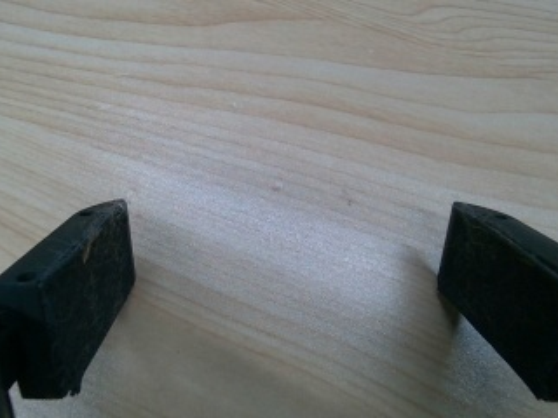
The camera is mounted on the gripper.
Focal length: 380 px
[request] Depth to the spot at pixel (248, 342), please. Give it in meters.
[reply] Approximately 0.102 m.
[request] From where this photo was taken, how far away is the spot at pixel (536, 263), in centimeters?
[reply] Looks like 7.0 cm.
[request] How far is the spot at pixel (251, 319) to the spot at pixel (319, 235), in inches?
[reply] About 1.3 in.
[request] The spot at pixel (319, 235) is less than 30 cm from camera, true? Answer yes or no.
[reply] Yes
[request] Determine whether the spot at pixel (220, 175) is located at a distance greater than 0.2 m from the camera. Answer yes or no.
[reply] No
